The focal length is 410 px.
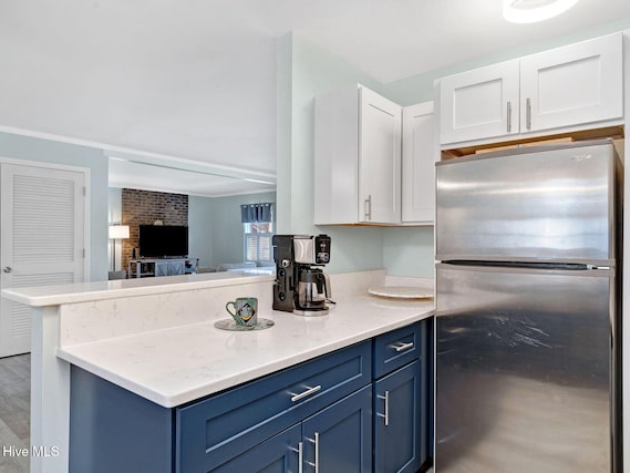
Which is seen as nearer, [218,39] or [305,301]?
[305,301]

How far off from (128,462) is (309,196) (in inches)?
63.9

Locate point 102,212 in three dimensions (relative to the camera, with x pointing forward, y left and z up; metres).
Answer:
(4.78, 2.51, 0.29)

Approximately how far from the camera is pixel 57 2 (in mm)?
1999

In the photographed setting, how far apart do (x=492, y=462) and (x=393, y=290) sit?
1.03m

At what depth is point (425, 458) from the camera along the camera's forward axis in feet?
6.82

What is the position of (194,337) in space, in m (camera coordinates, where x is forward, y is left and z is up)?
(1.53, 0.45, -0.38)

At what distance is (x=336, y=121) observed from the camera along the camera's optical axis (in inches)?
90.2

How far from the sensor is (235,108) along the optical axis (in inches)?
141

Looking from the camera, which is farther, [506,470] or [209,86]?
[209,86]

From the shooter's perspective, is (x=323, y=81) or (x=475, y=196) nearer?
(x=475, y=196)

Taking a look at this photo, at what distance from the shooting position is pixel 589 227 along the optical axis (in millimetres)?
1581

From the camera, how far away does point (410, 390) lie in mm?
1944

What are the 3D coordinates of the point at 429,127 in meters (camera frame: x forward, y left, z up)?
(2.43, -0.68, 0.65)

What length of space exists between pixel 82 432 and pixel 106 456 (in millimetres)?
186

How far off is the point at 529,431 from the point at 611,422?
11.6 inches

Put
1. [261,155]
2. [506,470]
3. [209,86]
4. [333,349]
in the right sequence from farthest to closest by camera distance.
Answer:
[261,155]
[209,86]
[506,470]
[333,349]

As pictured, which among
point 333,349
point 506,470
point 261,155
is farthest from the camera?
point 261,155

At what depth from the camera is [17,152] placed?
417cm

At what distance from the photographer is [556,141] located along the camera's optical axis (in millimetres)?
1925

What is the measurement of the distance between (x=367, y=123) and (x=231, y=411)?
1665 mm

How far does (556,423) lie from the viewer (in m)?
1.65

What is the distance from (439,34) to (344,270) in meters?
1.49
